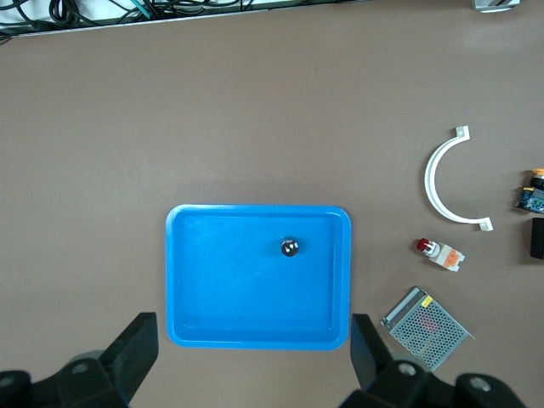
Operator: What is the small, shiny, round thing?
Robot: It is a metal ball.
Operator: Please give distance of the surface at (69, 228) from the blue tray at (203, 332). I need it in m. A rough figure will do. Tell me briefly.
Robot: Somewhere around 0.33 meters.
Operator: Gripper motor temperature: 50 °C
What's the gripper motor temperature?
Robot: 50 °C.
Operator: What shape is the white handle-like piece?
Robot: A curved arc.
Operator: Along the viewing direction, how far away is the blue tray at (203, 332), in m? A rough figure will do. Tell me briefly.
Robot: Looks like 0.62 meters.
Operator: Could you check which is nearer to the camera, the surface at (78, 388) or the surface at (69, 228)? Tell me briefly.
Robot: The closer one is the surface at (78, 388).
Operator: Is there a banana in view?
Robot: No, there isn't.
Operator: The surface at (19, 355) is how far from the surface at (84, 108), in m? A rough figure will do. Tell me briefly.
Robot: Estimated: 0.50 meters.
